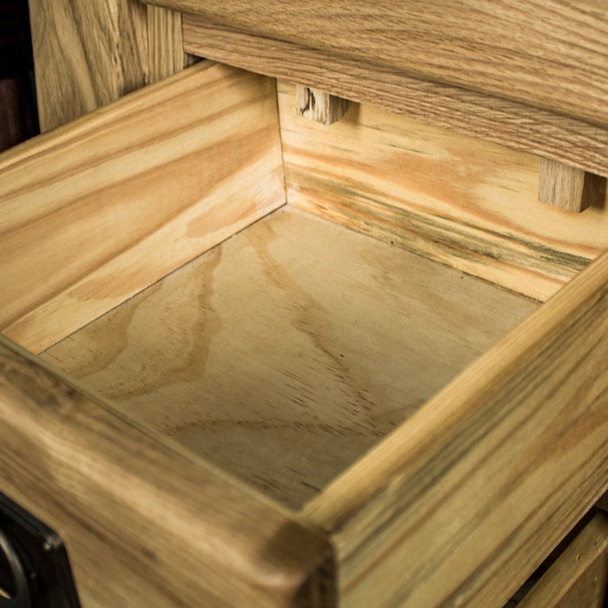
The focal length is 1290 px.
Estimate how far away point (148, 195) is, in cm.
95.3
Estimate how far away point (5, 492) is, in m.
0.707
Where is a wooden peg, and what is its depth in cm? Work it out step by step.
Position in the image: (568, 186)
Edge pixels: (539, 177), (598, 194)
Size in pixels = √((598 - 539)² + (194 - 177)²) = 61 px
Physical size ≈ 4.0 cm
Distance from the camera = focal length · physical size / size in pixels = 1290 · 4.0 / 61 = 84.6 cm
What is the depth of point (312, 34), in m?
0.836
